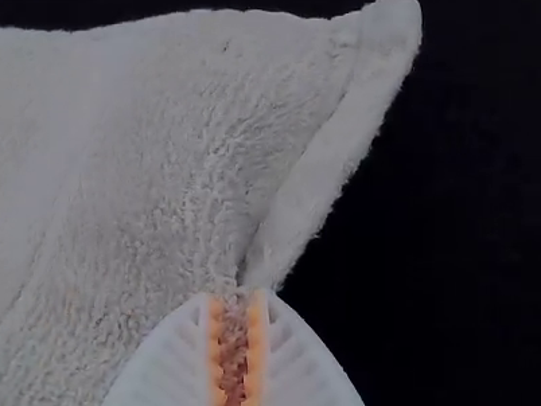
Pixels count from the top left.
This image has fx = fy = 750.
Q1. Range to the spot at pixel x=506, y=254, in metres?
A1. Roughly 0.17m.

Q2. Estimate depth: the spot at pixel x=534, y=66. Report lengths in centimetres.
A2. Roughly 19cm.

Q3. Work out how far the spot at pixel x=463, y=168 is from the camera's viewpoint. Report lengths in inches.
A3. Roughly 7in.

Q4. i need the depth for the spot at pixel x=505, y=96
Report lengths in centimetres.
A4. Roughly 19cm.

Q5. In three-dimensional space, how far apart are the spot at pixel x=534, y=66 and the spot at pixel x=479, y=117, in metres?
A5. Roughly 0.03m.

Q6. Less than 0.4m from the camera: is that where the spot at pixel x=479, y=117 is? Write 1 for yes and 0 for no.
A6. 1

